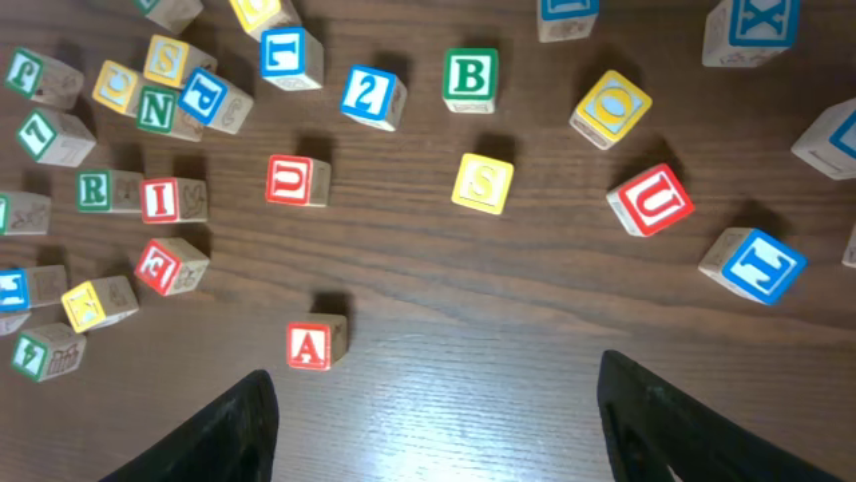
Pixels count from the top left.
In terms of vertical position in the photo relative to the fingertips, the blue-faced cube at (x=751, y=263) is further up.
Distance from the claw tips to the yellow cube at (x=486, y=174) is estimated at 6.9 inches.
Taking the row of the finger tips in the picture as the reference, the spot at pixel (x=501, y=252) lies above it.
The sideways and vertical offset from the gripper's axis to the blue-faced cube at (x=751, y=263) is 6.7 inches to the right and 1.3 inches down.
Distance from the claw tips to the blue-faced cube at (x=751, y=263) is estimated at 8.5 inches.
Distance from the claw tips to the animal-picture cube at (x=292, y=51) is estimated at 9.8 inches.
